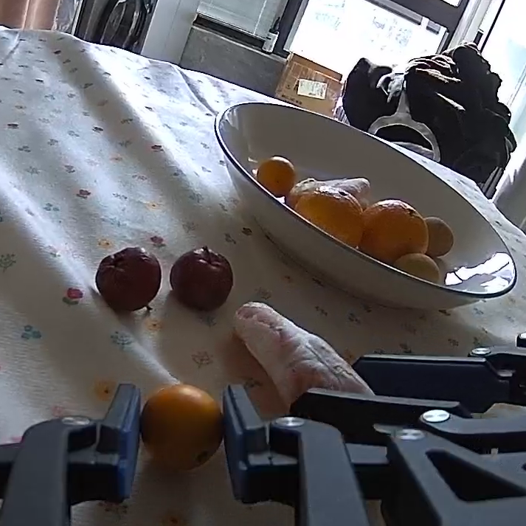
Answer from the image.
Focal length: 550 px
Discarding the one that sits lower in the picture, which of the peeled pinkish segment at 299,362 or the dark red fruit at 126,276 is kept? The dark red fruit.
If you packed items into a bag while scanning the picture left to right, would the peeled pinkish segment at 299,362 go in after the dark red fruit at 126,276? Yes.
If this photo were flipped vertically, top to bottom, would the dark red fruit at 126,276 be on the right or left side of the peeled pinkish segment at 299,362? Left.
